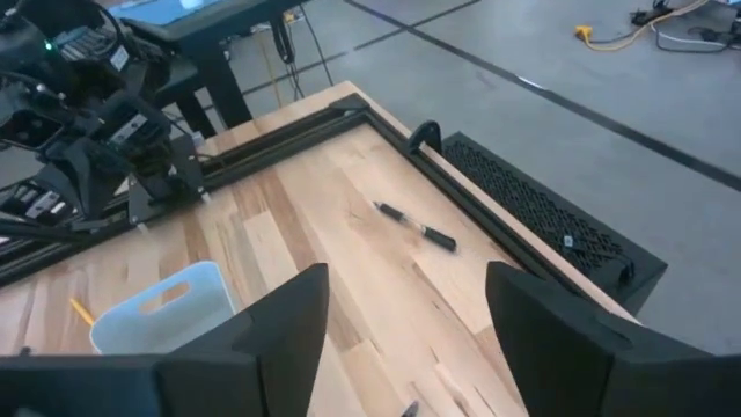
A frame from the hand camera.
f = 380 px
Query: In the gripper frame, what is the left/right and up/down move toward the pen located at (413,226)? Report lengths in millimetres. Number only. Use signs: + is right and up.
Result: 45, -140
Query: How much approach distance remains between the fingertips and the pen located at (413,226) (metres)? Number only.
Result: 0.368
